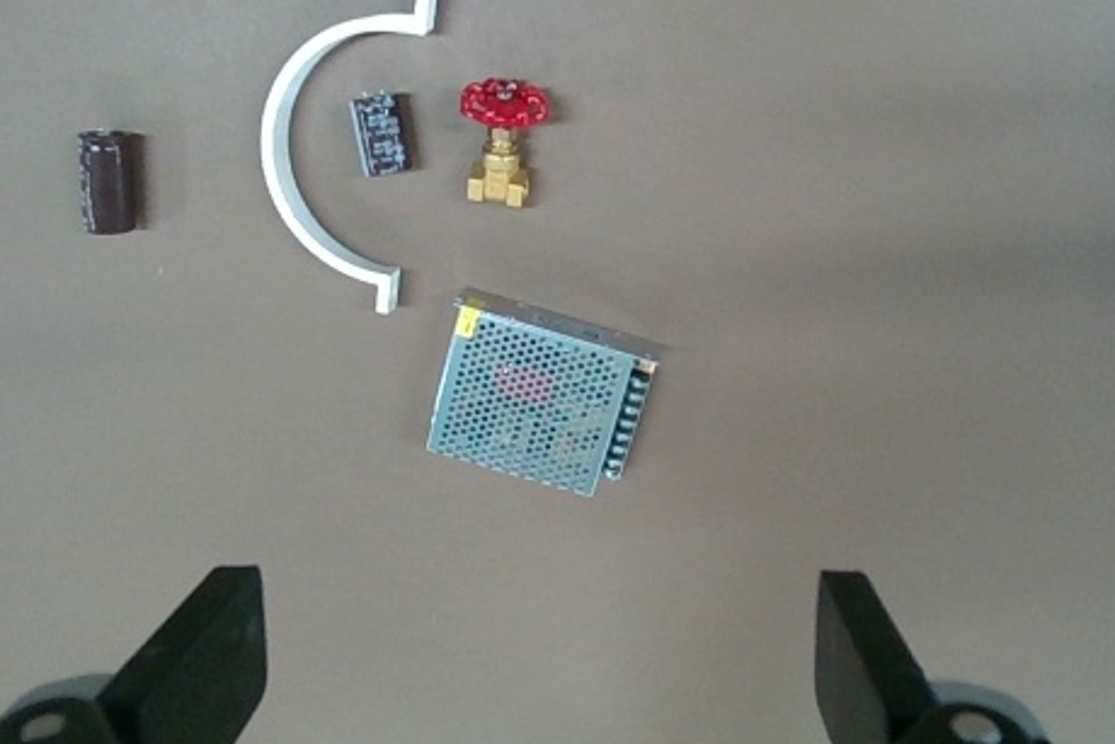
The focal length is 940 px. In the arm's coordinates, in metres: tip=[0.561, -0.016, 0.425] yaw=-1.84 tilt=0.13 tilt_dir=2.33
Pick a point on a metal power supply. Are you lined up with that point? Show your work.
Metal power supply: pixel (541, 396)
Where the gripper would land: (628, 229)
Gap right in the image ≈ -0.054 m
Gap up in the image ≈ -0.098 m
Image right, in the arm's axes = (cos(yaw), sin(yaw)) = (cos(-1.84), sin(-1.84)) = (-0.266, -0.964)
Image up, in the arm's axes = (-sin(yaw), cos(yaw)) = (0.964, -0.266)
Move = gap right × image right + gap up × image up = -0.054 × (-0.266, -0.964) + (-0.098) × (0.964, -0.266) = (-0.080, 0.078) m
Goal = tip + move = (0.561, -0.016) + (-0.080, 0.078) = (0.481, 0.062) m
Distance to move = √((-0.080)² + 0.078²) = 0.112 m
Lined up (within 0.02 m)? 0.112 ≥ 0.02, so no
